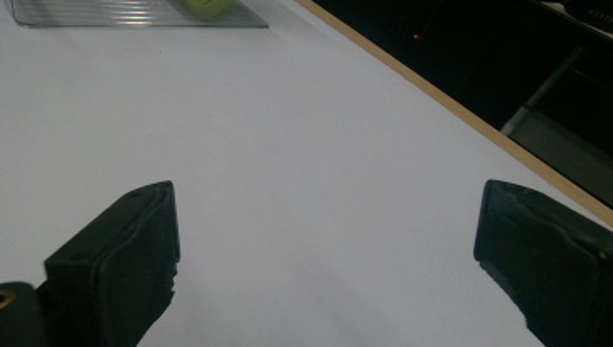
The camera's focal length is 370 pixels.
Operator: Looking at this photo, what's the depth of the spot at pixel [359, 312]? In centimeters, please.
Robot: 19.6 cm
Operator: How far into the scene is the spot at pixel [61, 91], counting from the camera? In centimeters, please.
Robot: 23.7 cm
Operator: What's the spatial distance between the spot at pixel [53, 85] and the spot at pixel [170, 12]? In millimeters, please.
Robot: 172 mm
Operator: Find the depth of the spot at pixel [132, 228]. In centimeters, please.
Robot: 7.1 cm
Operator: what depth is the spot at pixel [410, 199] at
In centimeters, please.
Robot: 28.5 cm
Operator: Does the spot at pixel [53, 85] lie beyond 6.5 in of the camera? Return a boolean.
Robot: true
